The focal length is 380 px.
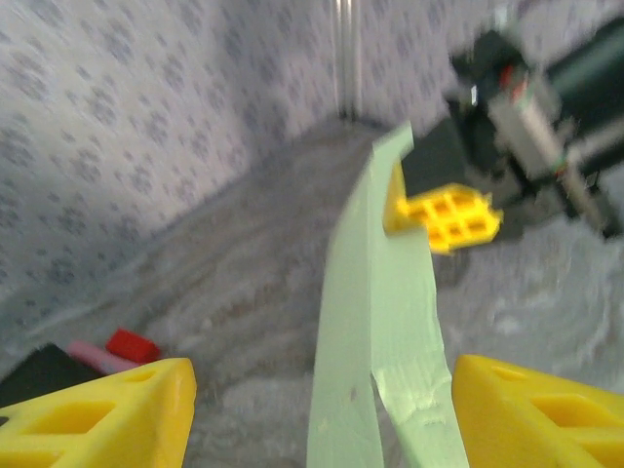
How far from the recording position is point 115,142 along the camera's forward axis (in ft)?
1.827

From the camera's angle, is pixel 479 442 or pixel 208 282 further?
pixel 208 282

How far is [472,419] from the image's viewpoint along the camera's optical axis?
0.271 ft

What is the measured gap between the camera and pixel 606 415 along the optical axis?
64 millimetres

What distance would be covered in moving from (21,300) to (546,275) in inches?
30.07

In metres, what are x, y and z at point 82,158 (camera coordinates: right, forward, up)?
(-0.329, 0.533, 0.107)

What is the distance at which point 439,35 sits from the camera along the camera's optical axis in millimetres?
662

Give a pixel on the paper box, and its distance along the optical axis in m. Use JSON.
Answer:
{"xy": [366, 322], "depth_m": 0.192}

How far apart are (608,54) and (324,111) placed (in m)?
0.758

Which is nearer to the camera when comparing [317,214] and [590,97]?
[590,97]

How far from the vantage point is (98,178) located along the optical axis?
563 mm

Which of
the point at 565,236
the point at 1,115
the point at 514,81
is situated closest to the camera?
the point at 514,81

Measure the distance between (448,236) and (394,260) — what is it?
0.031m

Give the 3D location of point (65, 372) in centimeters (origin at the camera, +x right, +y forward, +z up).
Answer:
(-28.8, 43.5, -15.9)

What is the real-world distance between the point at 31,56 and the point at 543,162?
54.3 cm

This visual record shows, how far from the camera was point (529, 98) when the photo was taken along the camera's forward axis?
0.456 ft

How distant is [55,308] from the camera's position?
587 mm

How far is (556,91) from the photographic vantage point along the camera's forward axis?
6.01 inches
